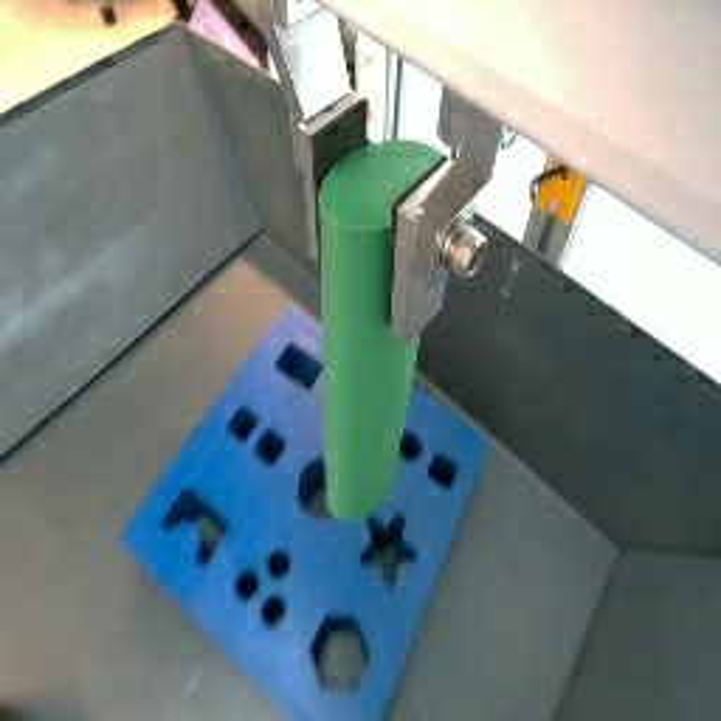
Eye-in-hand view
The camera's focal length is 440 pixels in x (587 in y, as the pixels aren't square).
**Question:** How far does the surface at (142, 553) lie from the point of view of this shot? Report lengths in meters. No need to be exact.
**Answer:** Approx. 0.35 m.

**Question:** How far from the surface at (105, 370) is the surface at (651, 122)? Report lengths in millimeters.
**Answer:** Approx. 533 mm.

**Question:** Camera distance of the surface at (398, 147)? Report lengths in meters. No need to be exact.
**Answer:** Approx. 0.14 m.

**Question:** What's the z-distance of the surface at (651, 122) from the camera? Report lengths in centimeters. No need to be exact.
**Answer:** Approx. 6 cm.

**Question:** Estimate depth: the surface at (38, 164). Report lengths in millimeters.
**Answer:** Approx. 458 mm.

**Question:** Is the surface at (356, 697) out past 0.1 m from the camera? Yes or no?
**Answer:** Yes.

